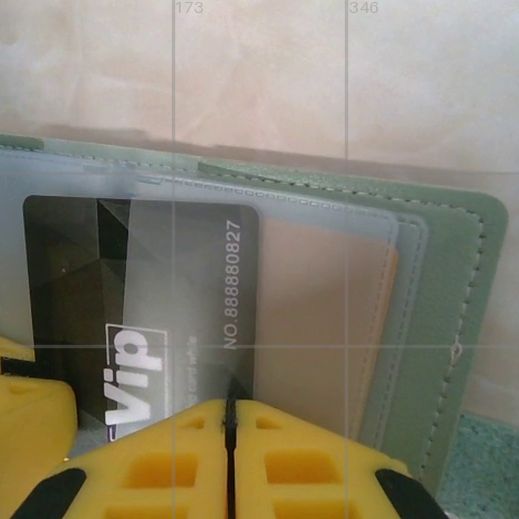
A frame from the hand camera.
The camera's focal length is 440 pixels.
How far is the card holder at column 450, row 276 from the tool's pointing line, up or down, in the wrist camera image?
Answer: Up 3.6cm
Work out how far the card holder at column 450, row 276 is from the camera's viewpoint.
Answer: Roughly 7.7cm
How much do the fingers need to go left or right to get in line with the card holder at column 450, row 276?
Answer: Right 3.8cm
